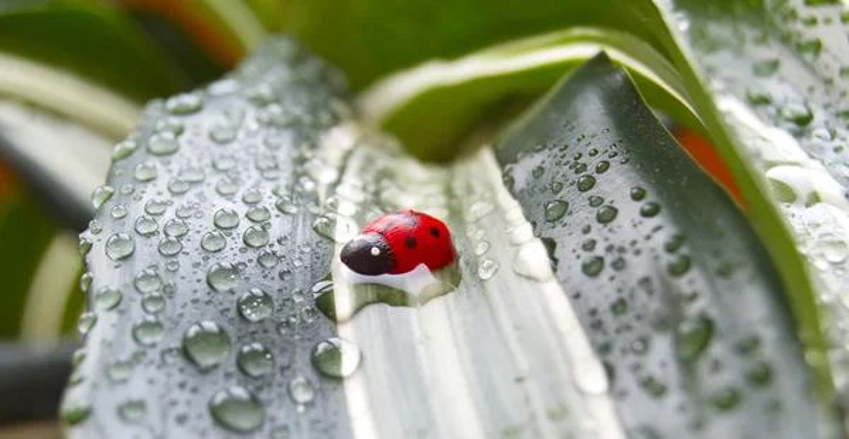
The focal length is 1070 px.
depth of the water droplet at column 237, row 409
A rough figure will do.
The water droplet at column 237, row 409 sits about 4 in away.
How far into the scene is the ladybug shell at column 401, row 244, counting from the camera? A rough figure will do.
4 in.
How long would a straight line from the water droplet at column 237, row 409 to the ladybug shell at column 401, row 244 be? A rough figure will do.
Best guess: 1 in.
